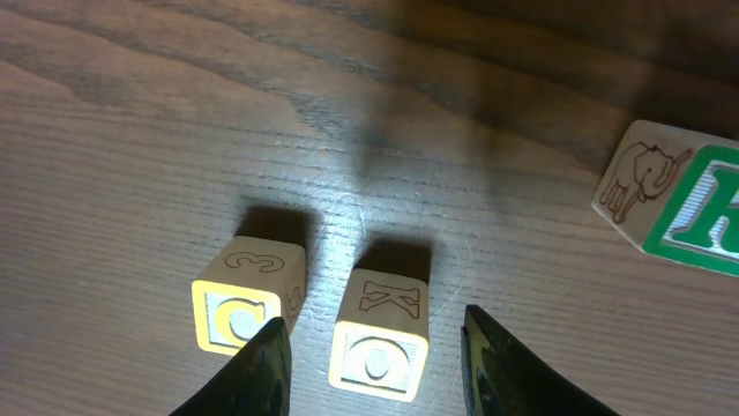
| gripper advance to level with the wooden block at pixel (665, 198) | 1cm |
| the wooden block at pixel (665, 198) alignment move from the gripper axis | right: 7cm, up: 4cm |
